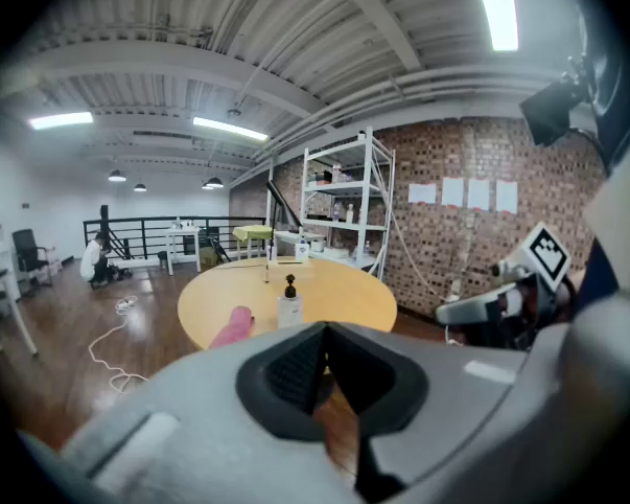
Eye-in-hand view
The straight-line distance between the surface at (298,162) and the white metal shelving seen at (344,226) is 86.9 inches.
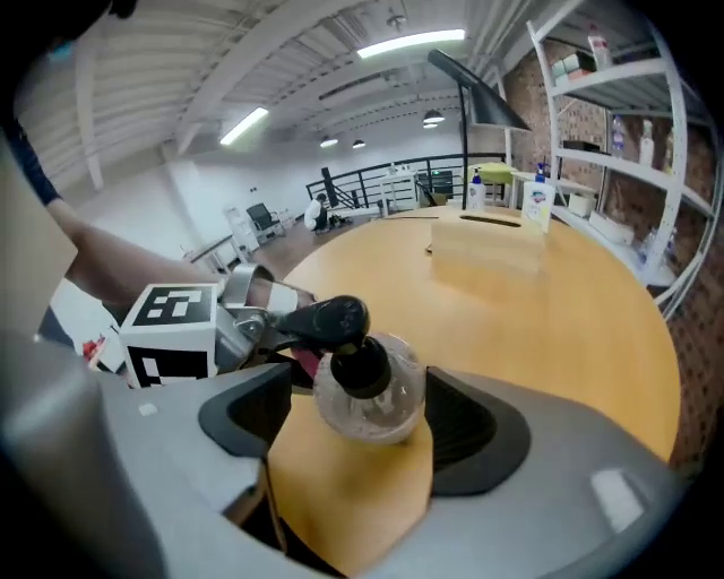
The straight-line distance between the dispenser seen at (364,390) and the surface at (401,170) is 114.5 inches.
